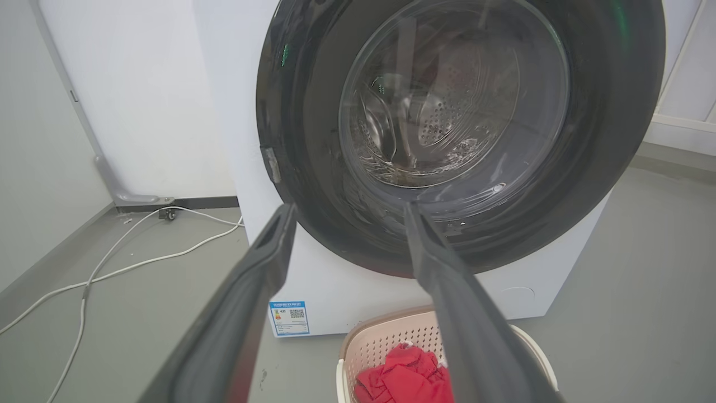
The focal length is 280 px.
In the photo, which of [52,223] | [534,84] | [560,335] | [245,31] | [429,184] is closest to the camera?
[245,31]

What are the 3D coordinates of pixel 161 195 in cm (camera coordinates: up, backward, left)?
(-1.1, -109.2, 78.6)

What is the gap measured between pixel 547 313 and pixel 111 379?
1015 mm

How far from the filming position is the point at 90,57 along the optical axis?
0.803 metres

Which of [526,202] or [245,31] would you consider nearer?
[245,31]

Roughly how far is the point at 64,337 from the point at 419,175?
37.01 inches

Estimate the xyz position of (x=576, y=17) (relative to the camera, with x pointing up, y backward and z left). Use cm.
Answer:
(19.8, -29.5, -25.0)

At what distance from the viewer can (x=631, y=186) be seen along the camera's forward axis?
114.9 centimetres

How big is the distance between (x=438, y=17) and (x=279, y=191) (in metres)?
0.297

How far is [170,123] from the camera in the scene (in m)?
0.940

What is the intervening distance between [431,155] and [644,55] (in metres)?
0.283

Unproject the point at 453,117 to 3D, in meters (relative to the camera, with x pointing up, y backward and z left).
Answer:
(0.119, -0.433, -0.155)

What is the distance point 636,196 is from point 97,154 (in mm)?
2099

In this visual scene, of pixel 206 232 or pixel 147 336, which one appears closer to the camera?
pixel 147 336

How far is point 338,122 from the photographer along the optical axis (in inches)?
14.32

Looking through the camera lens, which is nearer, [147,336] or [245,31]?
[245,31]

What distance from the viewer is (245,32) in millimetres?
306

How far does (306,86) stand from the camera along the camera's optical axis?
0.323 meters

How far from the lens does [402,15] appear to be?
31.0 centimetres

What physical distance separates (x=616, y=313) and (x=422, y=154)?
0.675 metres

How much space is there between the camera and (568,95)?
1.149 ft

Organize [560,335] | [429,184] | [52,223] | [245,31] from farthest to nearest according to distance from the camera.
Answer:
[52,223], [560,335], [429,184], [245,31]

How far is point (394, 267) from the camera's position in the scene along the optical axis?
46.3 cm
